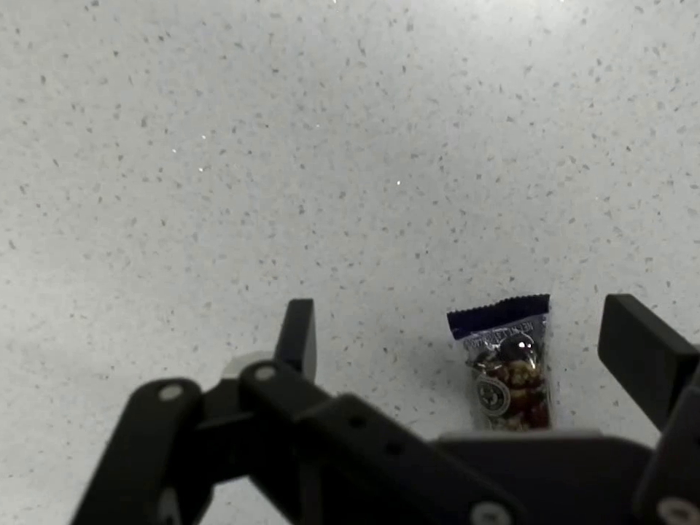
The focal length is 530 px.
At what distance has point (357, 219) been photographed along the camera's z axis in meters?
0.246

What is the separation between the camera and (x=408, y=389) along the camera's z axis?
10.50 inches

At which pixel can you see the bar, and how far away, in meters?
(512, 371), 0.243 meters

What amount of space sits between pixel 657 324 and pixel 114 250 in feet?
0.749

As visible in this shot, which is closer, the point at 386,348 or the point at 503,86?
the point at 503,86

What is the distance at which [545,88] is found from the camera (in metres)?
0.226

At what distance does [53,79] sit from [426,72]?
0.543ft

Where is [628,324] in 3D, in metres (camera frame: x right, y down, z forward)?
(0.075, 0.017, 0.142)

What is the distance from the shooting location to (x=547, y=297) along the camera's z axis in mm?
236

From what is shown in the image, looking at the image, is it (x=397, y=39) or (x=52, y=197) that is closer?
(x=397, y=39)

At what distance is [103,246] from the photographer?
0.257 m

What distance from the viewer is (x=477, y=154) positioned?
9.25 inches

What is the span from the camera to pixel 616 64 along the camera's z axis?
221 millimetres

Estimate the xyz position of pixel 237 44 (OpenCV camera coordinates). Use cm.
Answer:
(-4.9, -9.4, 22.9)

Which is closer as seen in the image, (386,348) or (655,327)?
(655,327)

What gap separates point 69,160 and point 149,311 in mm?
80

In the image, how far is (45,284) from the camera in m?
0.264

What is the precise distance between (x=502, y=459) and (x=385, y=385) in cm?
18.2
